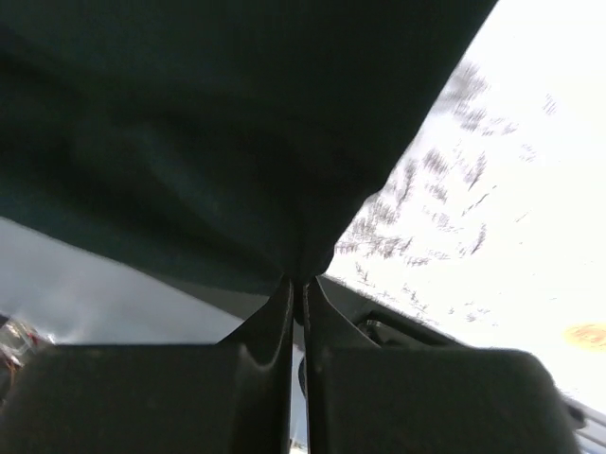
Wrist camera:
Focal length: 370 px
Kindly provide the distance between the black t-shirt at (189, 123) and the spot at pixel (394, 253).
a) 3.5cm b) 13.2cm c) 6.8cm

b

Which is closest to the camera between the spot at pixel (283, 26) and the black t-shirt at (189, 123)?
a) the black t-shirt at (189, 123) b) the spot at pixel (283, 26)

b

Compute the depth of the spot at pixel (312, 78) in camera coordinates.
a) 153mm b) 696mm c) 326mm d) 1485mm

a

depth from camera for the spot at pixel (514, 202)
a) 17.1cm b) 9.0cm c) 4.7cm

a

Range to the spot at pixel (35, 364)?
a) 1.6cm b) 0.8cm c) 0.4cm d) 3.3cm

d

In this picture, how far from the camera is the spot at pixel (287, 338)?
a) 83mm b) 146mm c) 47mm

a

